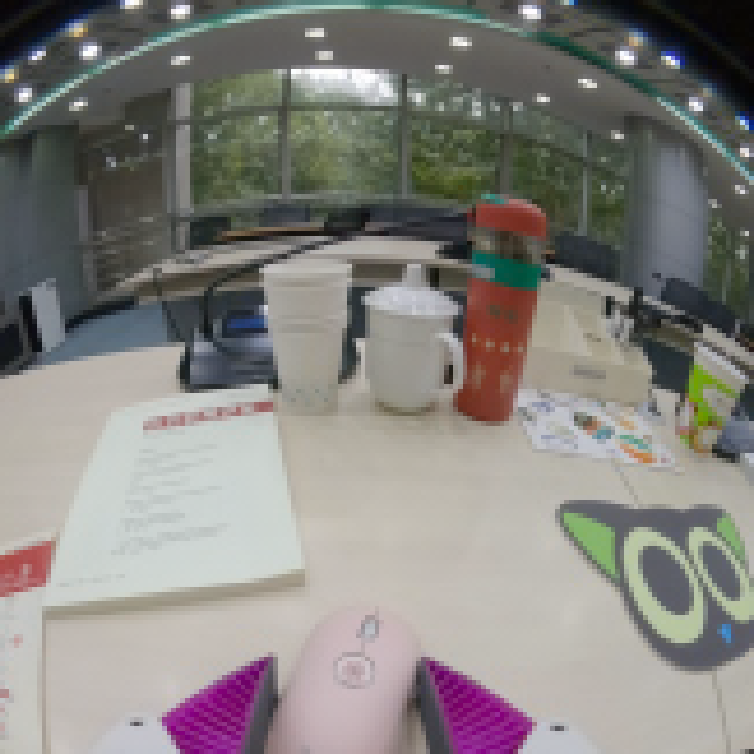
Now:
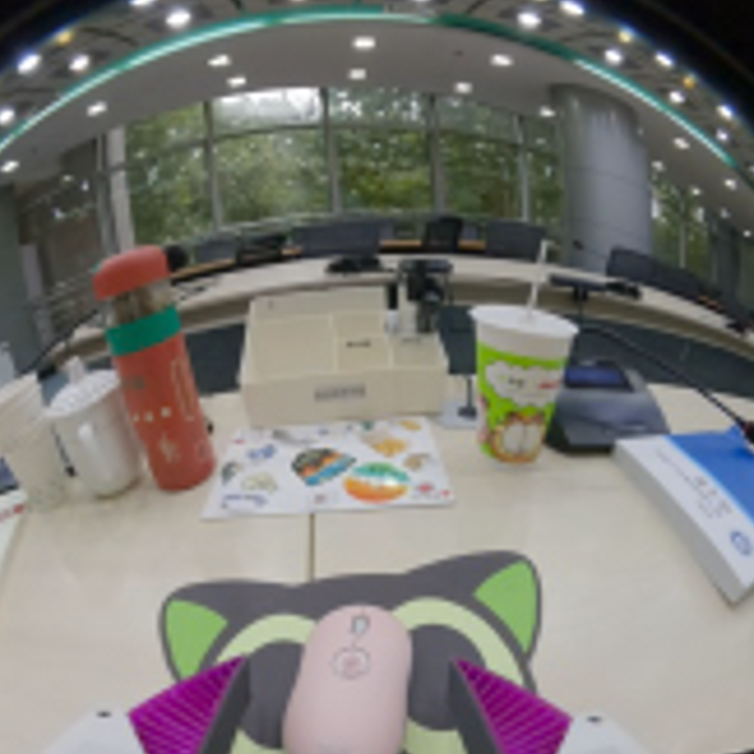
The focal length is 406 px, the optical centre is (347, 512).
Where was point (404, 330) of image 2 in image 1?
[621, 337]
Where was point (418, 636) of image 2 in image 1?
[705, 550]
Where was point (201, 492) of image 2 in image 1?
[515, 427]
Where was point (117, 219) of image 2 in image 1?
[178, 174]
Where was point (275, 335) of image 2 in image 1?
hidden
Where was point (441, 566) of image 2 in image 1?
[697, 510]
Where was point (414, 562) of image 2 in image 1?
[684, 505]
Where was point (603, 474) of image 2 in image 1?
[735, 473]
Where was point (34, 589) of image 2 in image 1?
[365, 494]
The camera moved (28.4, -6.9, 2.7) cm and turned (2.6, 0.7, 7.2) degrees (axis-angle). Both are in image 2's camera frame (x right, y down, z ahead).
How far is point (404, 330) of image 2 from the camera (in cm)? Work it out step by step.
Same point in image 1: (621, 337)
Lens distortion: too large to triangulate
Depth ~ 42.1 cm
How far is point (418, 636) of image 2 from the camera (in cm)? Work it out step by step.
Same point in image 1: (705, 550)
Lens distortion: too large to triangulate
Depth ~ 22.9 cm
